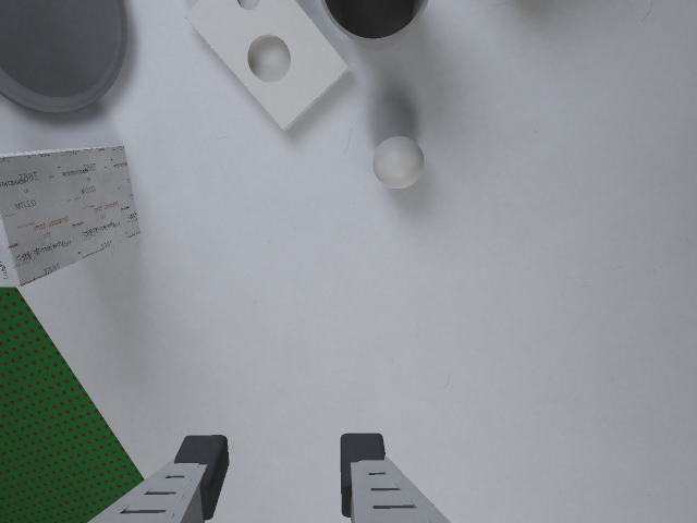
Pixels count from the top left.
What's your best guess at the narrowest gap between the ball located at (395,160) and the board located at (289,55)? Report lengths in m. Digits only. 0.058
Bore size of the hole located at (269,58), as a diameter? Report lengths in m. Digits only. 0.033
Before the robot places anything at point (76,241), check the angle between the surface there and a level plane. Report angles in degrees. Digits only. 90
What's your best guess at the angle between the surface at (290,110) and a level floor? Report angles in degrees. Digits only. 0
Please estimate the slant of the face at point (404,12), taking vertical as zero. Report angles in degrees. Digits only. 90
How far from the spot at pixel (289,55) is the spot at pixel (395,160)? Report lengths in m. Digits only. 0.120
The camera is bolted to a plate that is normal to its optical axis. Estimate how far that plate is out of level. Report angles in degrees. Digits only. 18
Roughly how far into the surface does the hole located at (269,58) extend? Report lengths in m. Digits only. 0.010
